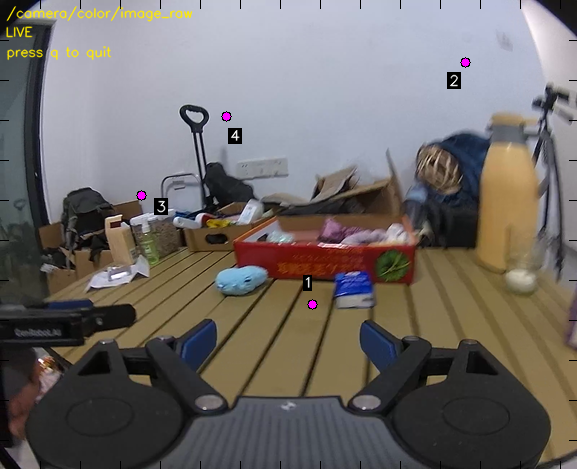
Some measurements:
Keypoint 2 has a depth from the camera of 75 centimetres.
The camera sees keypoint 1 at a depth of 40 centimetres.
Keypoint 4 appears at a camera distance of 116 centimetres.
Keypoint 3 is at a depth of 146 centimetres.
